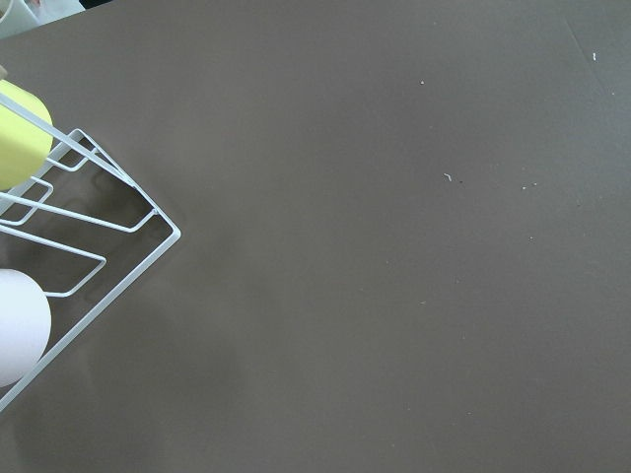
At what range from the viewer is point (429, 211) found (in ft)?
1.248

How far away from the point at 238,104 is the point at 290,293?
0.175 metres

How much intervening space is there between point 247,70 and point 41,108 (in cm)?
17.2

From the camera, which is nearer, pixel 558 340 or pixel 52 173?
pixel 558 340

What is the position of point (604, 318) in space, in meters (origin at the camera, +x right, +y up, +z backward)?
(0.224, -0.062, -0.355)

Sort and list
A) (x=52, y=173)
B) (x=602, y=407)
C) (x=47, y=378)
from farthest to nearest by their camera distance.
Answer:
1. (x=52, y=173)
2. (x=47, y=378)
3. (x=602, y=407)

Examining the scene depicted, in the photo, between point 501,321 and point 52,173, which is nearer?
point 501,321

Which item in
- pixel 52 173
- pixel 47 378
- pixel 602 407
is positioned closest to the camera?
pixel 602 407

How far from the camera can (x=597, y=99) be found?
0.386 metres

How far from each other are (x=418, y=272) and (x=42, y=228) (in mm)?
326

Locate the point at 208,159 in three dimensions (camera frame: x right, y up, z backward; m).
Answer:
(-0.094, 0.070, -0.403)

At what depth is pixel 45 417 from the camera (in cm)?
37.5

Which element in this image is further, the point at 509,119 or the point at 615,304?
the point at 509,119

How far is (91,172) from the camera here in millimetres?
407

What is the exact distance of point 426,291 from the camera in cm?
37.0

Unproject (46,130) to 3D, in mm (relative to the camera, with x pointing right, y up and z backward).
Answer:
(-163, 66, -277)

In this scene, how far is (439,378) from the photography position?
0.357m

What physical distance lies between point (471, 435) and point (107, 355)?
0.976 feet

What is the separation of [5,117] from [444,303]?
0.333 m

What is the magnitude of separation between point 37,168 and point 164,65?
0.160 m

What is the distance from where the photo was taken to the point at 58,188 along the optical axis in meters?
0.407

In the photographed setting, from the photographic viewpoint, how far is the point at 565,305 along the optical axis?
1.178 feet

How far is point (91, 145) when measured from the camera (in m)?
0.412
